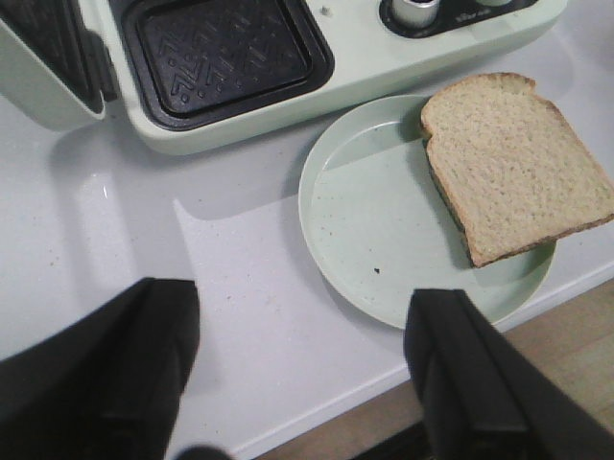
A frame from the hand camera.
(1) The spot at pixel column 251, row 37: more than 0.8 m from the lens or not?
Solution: No
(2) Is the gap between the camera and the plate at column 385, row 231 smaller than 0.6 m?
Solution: Yes
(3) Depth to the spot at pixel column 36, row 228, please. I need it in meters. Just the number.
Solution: 0.349
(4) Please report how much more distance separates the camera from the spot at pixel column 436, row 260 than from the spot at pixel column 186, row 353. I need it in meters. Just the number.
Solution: 0.242
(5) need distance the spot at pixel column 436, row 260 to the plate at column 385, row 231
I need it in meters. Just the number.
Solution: 0.042
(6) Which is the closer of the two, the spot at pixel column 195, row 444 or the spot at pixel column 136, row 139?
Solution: spot at pixel column 195, row 444
